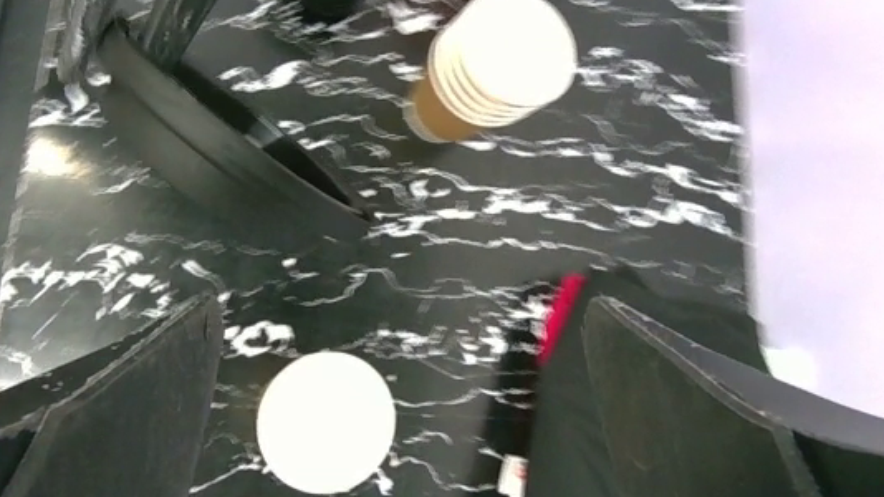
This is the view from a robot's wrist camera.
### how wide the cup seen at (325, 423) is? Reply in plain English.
Edge to edge, the cup seen at (325, 423) spans 9.1 centimeters.

